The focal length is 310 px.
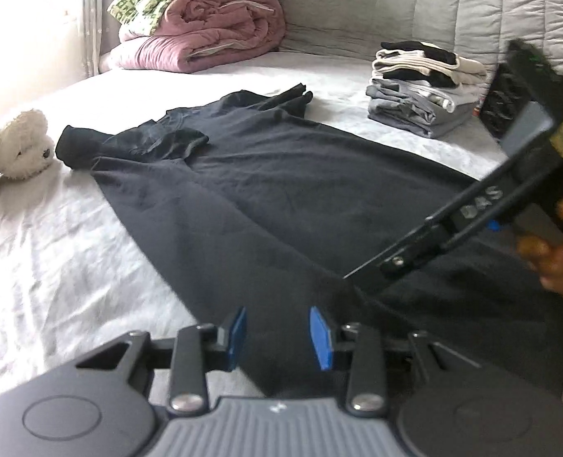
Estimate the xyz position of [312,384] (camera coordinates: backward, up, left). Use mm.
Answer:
(-153, -85, -17)

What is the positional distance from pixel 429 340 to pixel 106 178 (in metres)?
0.372

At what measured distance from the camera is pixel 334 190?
307mm

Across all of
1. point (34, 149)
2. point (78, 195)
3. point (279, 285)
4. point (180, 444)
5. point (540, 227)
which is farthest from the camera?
point (34, 149)

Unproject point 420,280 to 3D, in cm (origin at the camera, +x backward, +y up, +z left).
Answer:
(-21.8, -3.9, -10.7)

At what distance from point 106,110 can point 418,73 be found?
680 millimetres

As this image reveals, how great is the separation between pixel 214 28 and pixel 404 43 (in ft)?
2.417

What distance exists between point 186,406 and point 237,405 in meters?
0.012

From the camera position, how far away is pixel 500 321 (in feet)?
0.592

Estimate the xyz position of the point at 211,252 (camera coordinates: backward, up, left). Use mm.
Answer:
(-239, -19, 55)

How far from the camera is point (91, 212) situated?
0.960ft

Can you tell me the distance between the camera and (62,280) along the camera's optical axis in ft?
0.703

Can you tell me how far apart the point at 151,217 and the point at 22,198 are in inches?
10.22

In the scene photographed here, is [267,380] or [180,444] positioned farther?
[267,380]

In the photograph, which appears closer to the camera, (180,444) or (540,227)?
(180,444)

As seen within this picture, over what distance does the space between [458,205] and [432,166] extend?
0.792 feet

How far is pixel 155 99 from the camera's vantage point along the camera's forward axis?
0.640 metres

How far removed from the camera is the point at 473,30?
64.0 cm

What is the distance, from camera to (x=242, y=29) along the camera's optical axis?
0.966 metres

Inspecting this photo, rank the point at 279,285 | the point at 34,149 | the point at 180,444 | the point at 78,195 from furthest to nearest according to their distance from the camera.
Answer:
the point at 34,149, the point at 78,195, the point at 279,285, the point at 180,444

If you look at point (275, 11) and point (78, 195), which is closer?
point (78, 195)

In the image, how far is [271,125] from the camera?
0.448m

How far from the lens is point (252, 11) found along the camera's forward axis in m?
0.948
